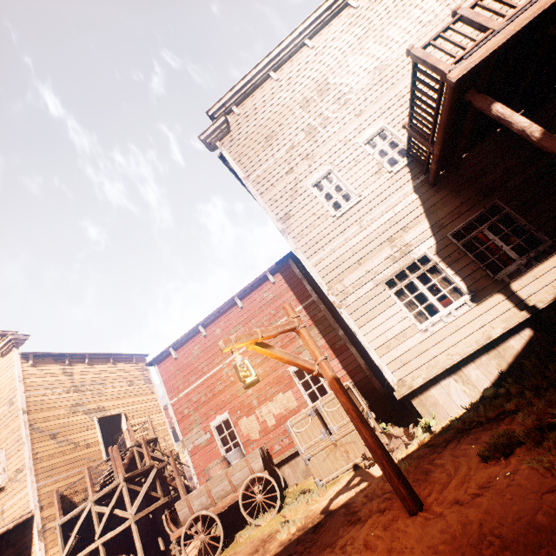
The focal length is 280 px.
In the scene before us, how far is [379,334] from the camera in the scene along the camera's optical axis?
7.05m

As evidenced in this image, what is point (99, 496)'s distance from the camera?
10.7 m

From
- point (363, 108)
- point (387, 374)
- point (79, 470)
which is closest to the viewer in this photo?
point (387, 374)

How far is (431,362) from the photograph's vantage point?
6.50m

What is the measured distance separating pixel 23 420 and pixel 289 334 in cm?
1263

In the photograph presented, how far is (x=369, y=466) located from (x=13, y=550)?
48.0ft

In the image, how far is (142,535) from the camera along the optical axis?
44.0ft

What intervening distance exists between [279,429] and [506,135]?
1130 centimetres

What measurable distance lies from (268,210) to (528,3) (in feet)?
22.4

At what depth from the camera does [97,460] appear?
13.9m

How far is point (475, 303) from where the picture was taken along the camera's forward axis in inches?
254

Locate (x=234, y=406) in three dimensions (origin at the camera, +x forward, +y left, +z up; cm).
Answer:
(1103, 174, -508)

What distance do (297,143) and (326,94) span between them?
2030mm

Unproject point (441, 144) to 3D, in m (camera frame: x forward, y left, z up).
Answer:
(6.00, -3.54, 2.88)

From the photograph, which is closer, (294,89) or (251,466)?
(251,466)

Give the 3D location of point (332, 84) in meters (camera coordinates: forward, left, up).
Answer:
(9.62, -1.88, 6.69)

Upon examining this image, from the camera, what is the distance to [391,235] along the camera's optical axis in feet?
24.8

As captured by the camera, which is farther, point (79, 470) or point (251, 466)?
point (79, 470)

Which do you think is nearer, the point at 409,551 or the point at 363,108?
the point at 409,551

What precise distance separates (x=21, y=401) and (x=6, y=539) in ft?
16.8

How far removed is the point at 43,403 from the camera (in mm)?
13477

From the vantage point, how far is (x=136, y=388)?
60.7 feet

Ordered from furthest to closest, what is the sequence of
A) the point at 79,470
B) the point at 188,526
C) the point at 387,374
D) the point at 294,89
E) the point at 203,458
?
1. the point at 79,470
2. the point at 203,458
3. the point at 294,89
4. the point at 188,526
5. the point at 387,374
